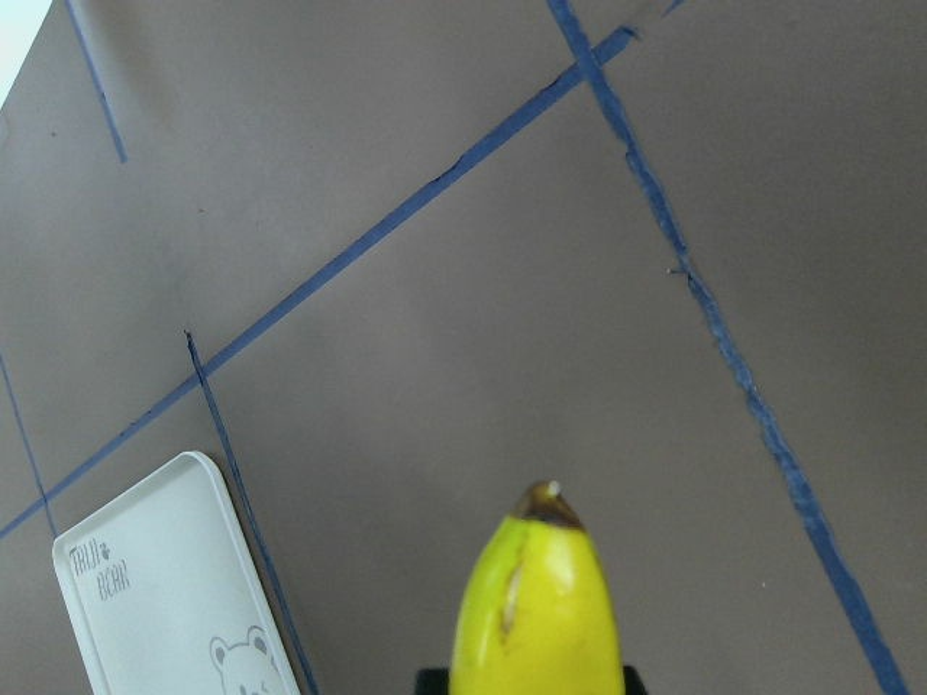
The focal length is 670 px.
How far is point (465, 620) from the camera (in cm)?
13.2
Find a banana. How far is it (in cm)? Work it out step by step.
Location: (536, 621)
Edge pixels: (467, 587), (607, 587)
Apparent size = 607 − 467 = 140 px
Physical size ≈ 2.8 cm
Distance = focal length × physical size ÷ apparent size = 670 × 2.8 ÷ 140 = 13.4 cm
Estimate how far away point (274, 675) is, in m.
0.544
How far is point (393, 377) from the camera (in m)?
0.427
